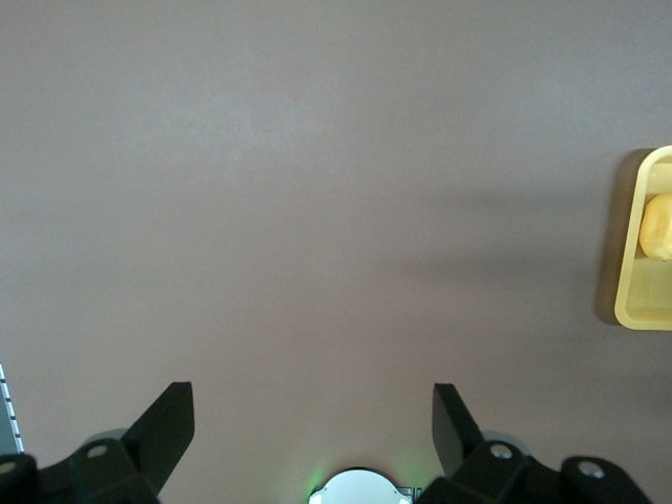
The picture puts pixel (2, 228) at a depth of 27.0 in.
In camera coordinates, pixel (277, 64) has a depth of 22.7 in.
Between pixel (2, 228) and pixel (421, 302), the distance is 28.1 in.
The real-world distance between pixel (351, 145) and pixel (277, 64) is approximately 6.0 in.
